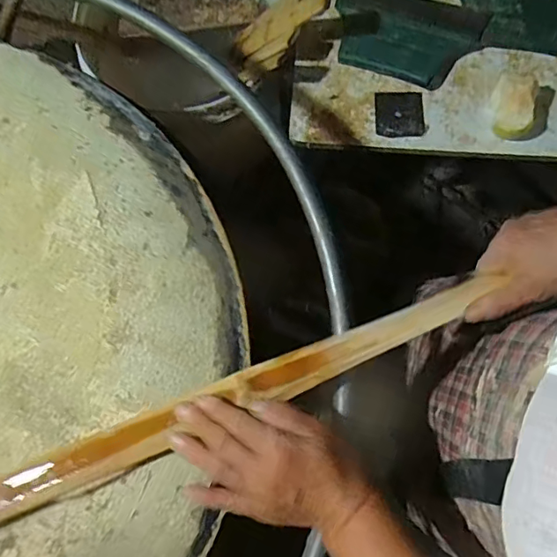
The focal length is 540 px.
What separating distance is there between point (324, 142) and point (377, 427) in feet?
1.715

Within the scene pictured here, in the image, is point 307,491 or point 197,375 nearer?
point 307,491

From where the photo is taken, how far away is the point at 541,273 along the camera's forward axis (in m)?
0.415

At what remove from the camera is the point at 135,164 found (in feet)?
1.622

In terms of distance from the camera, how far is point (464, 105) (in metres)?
0.675

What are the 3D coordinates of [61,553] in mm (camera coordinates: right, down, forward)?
(-175, 221, 437)

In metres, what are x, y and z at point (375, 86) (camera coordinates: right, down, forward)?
(0.125, -0.248, 0.687)

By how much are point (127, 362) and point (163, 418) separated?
0.058 m

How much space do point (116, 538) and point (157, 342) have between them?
160mm

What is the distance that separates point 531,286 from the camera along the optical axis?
1.376 ft

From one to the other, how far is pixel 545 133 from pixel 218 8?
0.491 meters

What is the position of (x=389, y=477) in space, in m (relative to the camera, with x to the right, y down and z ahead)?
(0.190, 0.339, 0.917)

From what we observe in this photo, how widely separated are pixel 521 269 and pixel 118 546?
392 mm

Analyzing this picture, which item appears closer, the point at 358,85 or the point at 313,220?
the point at 313,220

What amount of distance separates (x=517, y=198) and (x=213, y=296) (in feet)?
3.397

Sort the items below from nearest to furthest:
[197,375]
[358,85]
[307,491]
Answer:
[307,491] → [197,375] → [358,85]

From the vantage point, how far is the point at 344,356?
44.9cm

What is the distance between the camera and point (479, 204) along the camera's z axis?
1.291m

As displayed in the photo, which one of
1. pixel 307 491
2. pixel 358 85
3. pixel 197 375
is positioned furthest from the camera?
pixel 358 85

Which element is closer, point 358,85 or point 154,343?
point 154,343

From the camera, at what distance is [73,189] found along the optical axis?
0.491m

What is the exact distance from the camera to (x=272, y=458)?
0.402 m

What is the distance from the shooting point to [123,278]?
0.475m
